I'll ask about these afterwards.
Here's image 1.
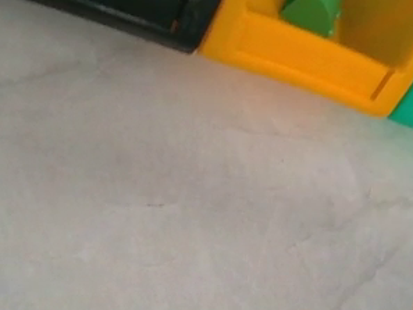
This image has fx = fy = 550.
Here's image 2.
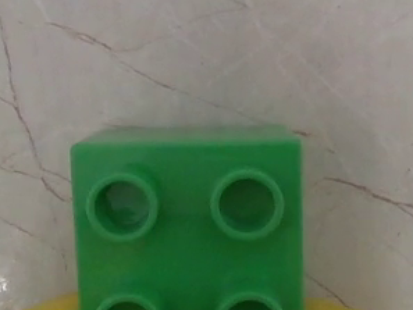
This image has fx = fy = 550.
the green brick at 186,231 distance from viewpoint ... 7.3 centimeters
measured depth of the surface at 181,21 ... 8.9 centimeters
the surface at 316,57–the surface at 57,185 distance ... 4.9 centimeters
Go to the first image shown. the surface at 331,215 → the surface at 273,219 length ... 4.0 centimeters
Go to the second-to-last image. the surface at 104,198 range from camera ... 24.8 centimeters
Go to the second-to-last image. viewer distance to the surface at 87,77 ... 25.8 centimeters
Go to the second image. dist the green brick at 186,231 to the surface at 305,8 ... 4.2 centimeters
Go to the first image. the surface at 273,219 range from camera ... 28.9 centimeters
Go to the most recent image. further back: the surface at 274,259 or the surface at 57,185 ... the surface at 57,185
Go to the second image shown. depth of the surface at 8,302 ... 9.8 centimeters
